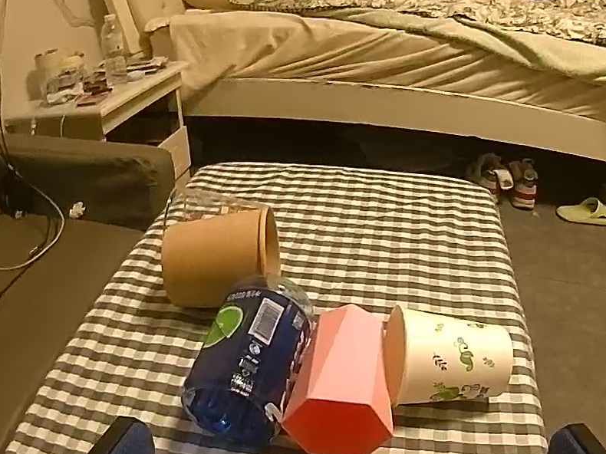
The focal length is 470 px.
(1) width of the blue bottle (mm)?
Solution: 63 millimetres
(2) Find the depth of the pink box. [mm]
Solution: 274 millimetres
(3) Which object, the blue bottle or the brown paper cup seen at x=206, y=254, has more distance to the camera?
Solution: the brown paper cup
